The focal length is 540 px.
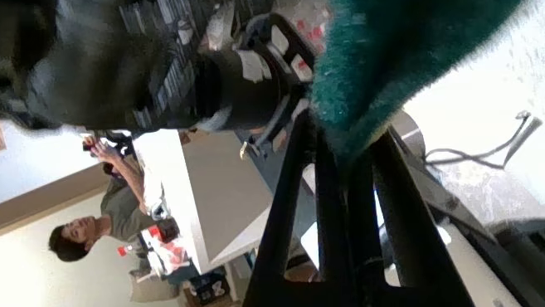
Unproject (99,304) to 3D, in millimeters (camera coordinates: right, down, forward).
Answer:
(-1391, 1214, 4382)

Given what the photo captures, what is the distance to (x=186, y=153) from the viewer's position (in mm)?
1538

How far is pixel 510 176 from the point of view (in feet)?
3.763

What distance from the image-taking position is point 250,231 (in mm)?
1747

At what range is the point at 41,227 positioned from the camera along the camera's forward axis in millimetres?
3883

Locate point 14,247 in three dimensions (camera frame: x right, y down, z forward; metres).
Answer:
(-1.843, 0.673, 3.890)

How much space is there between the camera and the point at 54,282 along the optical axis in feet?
13.553

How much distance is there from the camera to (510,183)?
1.151 meters

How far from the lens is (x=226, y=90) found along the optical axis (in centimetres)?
51.5

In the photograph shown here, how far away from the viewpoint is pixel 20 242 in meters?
3.896

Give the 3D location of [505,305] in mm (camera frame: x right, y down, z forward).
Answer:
(181, 119, 415)

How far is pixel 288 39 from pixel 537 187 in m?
0.756

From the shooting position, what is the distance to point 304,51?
1.826ft
